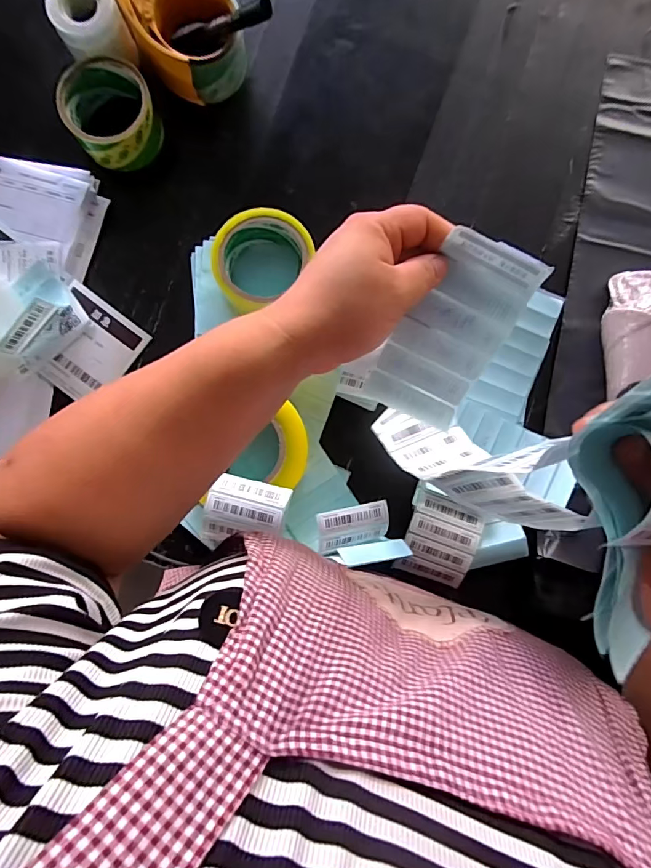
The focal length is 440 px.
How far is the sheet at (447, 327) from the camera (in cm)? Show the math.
Edge pixels: (504, 243), (401, 412)
Real size ≈ 13.7 cm
Size in the image = √((504 − 401)² + (412 − 243)²) = 198 px
Depth = focal length × real size ÷ size in the image = 440 × 13.7 ÷ 198 = 30.4 cm
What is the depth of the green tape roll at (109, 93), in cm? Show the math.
Edge pixels: (110, 59), (110, 171)
Real size ≈ 11.4 cm
Size in the image = 171 − 59 = 112 px
Depth = focal length × real size ÷ size in the image = 440 × 11.4 ÷ 112 = 44.8 cm
